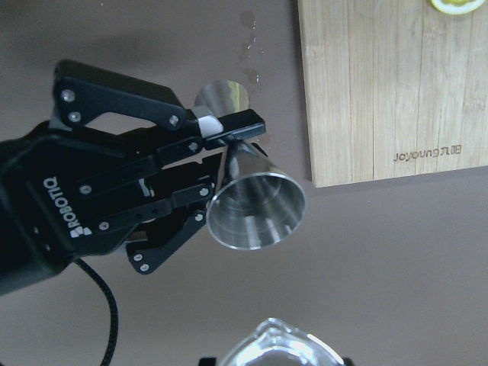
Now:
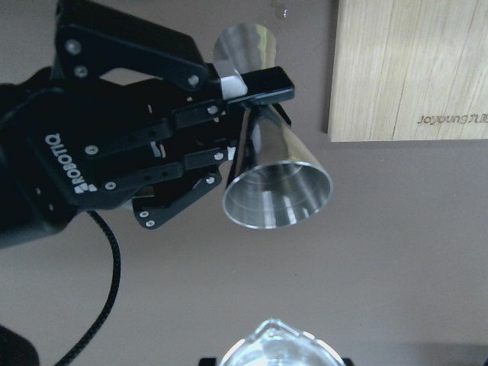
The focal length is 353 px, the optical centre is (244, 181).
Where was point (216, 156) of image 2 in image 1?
[201, 192]
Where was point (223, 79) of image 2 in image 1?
[200, 119]
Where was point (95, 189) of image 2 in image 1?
[90, 232]
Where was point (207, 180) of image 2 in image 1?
[196, 217]
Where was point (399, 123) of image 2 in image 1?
[377, 162]
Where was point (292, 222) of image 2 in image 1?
[276, 241]
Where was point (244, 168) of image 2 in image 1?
[222, 187]
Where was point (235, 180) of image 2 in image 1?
[214, 197]
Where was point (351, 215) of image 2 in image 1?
[350, 261]
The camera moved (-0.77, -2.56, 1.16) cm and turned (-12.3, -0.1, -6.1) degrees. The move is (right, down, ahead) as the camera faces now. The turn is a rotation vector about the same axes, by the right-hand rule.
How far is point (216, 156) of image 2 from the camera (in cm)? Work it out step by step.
Match in image 1: (201, 192)
Lens distortion: small
Corrected for the turn = (201, 192) rotated by (12.3, 0.1, 6.1) degrees = (204, 111)
Parallax in y = 111 - 156 = -45 px
Pixels from centre = 111 - 181 = -70 px
Depth = (focal length * move down - pixels from centre * move ahead) / parallax = (353 * (-2.56) - (-70) * 1.16) / (-45) = (-903.68 - (-81.2)) / (-45) = -822.48 / (-45) = 18.3 cm
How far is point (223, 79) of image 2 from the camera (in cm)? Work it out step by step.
Match in image 1: (200, 119)
Lens distortion: small
Corrected for the turn = (200, 119) rotated by (12.3, 0.1, 6.1) degrees = (209, 32)
Parallax in y = 32 - 79 = -47 px
Pixels from centre = 32 - 181 = -149 px
Depth = (focal length * move down - pixels from centre * move ahead) / parallax = (353 * (-2.56) - (-149) * 1.16) / (-47) = (-903.68 - (-172.84)) / (-47) = -730.84 / (-47) = 15.5 cm
